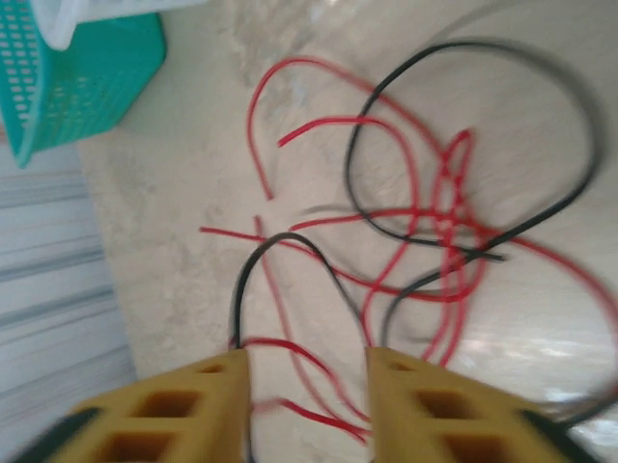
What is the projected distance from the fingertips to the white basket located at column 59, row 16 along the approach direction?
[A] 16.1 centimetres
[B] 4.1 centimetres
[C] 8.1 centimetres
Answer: [A]
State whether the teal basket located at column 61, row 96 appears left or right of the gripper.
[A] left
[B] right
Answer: [A]
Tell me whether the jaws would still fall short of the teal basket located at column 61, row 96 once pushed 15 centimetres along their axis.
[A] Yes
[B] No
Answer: [A]
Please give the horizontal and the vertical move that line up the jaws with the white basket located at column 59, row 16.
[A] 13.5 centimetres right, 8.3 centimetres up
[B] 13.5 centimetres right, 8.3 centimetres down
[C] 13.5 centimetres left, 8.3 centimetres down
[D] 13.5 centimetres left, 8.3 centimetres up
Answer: [D]
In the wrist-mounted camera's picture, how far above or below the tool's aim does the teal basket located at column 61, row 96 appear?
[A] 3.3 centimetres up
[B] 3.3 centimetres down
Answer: [A]
